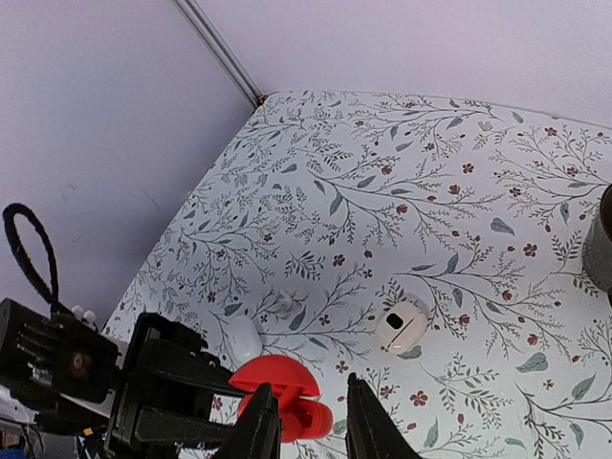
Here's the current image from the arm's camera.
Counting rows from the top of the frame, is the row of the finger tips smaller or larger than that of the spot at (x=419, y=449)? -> smaller
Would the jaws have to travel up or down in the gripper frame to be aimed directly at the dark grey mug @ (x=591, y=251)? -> down
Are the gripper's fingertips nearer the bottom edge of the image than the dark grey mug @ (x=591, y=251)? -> yes
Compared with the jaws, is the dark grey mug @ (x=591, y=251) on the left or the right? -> right
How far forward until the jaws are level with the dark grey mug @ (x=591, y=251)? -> 14.0 centimeters
